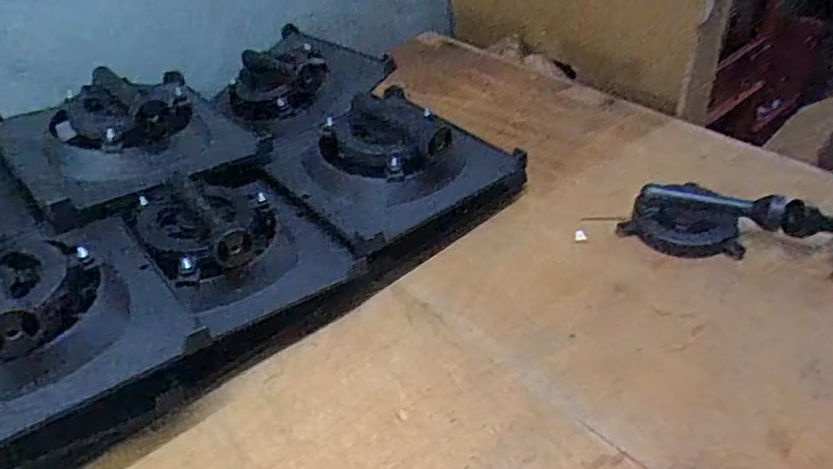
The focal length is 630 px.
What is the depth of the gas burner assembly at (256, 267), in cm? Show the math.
Opposite edges: (180, 305), (329, 234)
True size ≈ 20.3 cm
Size in the image = √((329 − 180)² + (305 − 234)²) = 165 px
Depth = focal length × true size ÷ size in the image = 630 × 20.3 ÷ 165 = 77.5 cm
